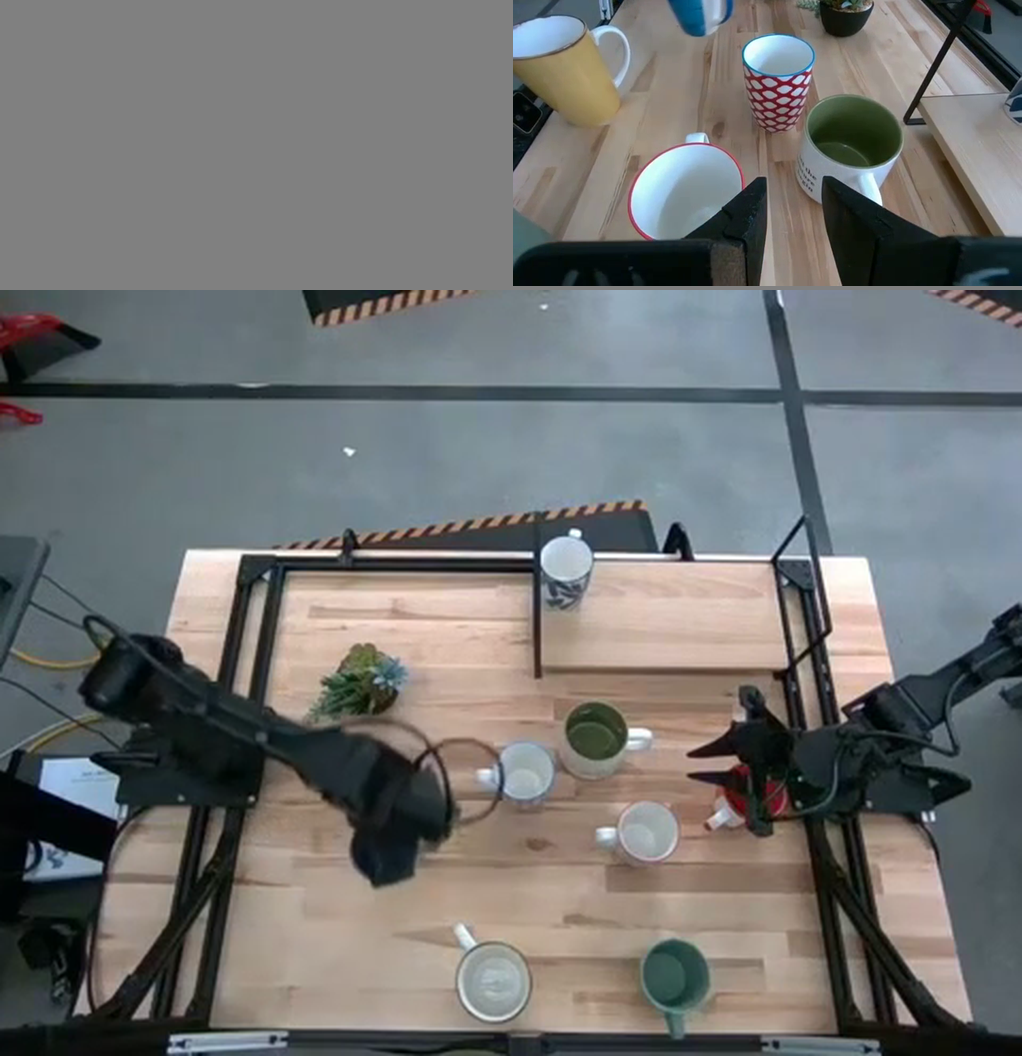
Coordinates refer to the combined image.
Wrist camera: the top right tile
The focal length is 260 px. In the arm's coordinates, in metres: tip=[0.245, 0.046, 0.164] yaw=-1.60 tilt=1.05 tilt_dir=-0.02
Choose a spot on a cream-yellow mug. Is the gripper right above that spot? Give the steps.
Cream-yellow mug: at (561, 72)
Spot straight below the gripper: (784, 282)
Offset right in the image ≈ -0.251 m
Offset up in the image ≈ 0.192 m
Image right, in the arm's axes = (cos(yaw), sin(yaw)) = (cos(-1.60), sin(-1.60)) = (-0.029, -1.000)
Image up, in the arm's axes = (-sin(yaw), cos(yaw)) = (1.000, -0.029)
Move = offset right × image right + offset up × image up = -0.251 × (-0.029, -1.000) + 0.192 × (1.000, -0.029) = (0.199, 0.245) m
Goal = tip + move = (0.245, 0.046) + (0.199, 0.245) = (0.444, 0.291) m
Distance to move = √(0.199² + 0.245²) = 0.316 m
Lined up (within 0.02 m)? 0.316 ≥ 0.02, so no
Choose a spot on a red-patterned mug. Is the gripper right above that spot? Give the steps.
Red-patterned mug: at (778, 79)
Spot straight below the gripper: (784, 282)
Offset right in the image ≈ -0.005 m
Offset up in the image ≈ 0.171 m
Image right, in the arm's axes = (cos(yaw), sin(yaw)) = (cos(-1.60), sin(-1.60)) = (-0.029, -1.000)
Image up, in the arm's axes = (-sin(yaw), cos(yaw)) = (1.000, -0.029)
Move = offset right × image right + offset up × image up = -0.005 × (-0.029, -1.000) + 0.171 × (1.000, -0.029) = (0.171, 0.000) m
Goal = tip + move = (0.245, 0.046) + (0.171, 0.000) = (0.416, 0.046) m
Distance to move = √(0.171² + 0.000²) = 0.171 m
Lined up (within 0.02 m)? 0.171 ≥ 0.02, so no
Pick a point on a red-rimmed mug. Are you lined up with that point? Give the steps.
Red-rimmed mug: at (684, 194)
Spot straight below the gripper: (784, 282)
Offset right in the image ≈ -0.097 m
Offset up in the image ≈ 0.066 m
Image right, in the arm's axes = (cos(yaw), sin(yaw)) = (cos(-1.60), sin(-1.60)) = (-0.029, -1.000)
Image up, in the arm's axes = (-sin(yaw), cos(yaw)) = (1.000, -0.029)
Move = offset right × image right + offset up × image up = -0.097 × (-0.029, -1.000) + 0.066 × (1.000, -0.029) = (0.069, 0.095) m
Goal = tip + move = (0.245, 0.046) + (0.069, 0.095) = (0.314, 0.141) m
Distance to move = √(0.069² + 0.095²) = 0.117 m
Lined up (within 0.02 m)? 0.117 ≥ 0.02, so no
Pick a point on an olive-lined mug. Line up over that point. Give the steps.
Olive-lined mug: at (851, 151)
Spot straight below the gripper: (784, 282)
Offset right in the image ≈ 0.089 m
Offset up in the image ≈ 0.149 m
Image right, in the arm's axes = (cos(yaw), sin(yaw)) = (cos(-1.60), sin(-1.60)) = (-0.029, -1.000)
Image up, in the arm's axes = (-sin(yaw), cos(yaw)) = (1.000, -0.029)
Move = offset right × image right + offset up × image up = 0.089 × (-0.029, -1.000) + 0.149 × (1.000, -0.029) = (0.146, -0.093) m
Goal = tip + move = (0.245, 0.046) + (0.146, -0.093) = (0.391, -0.047) m
Distance to move = √(0.146² + (-0.093)²) = 0.173 m
Lined up before moving (within 0.02 m)? 0.173 ≥ 0.02, so no
